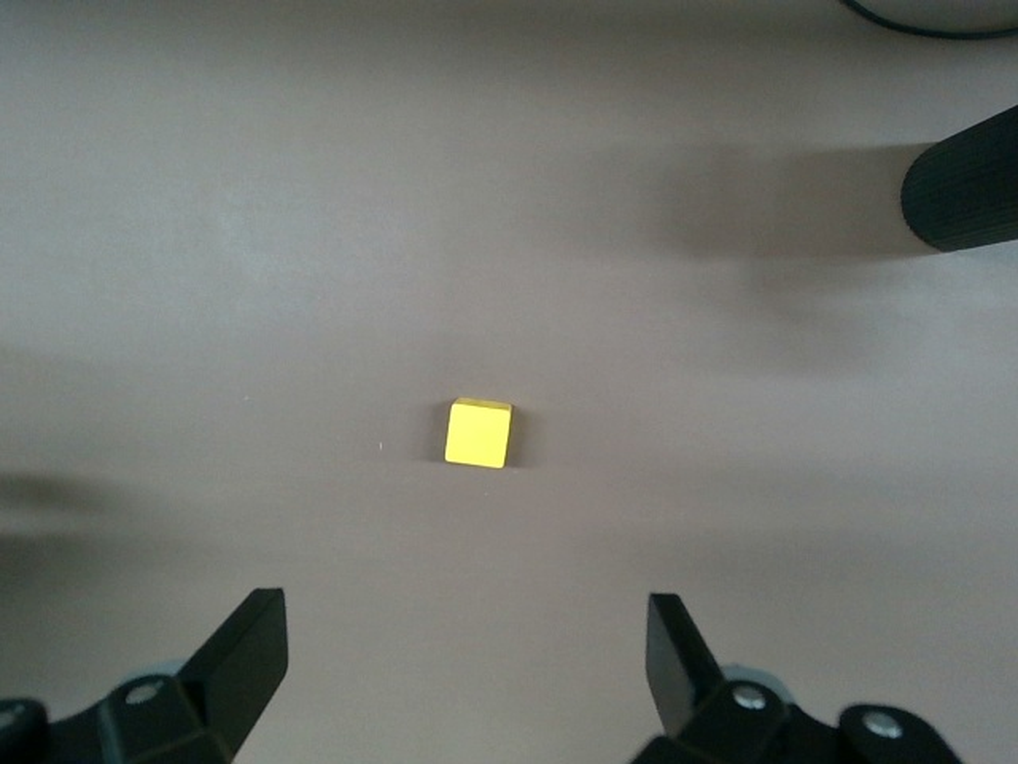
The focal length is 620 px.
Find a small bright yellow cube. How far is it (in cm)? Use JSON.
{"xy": [479, 422], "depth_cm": 51.5}
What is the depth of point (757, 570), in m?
0.569
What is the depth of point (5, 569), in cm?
58.5
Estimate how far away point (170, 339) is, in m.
0.563
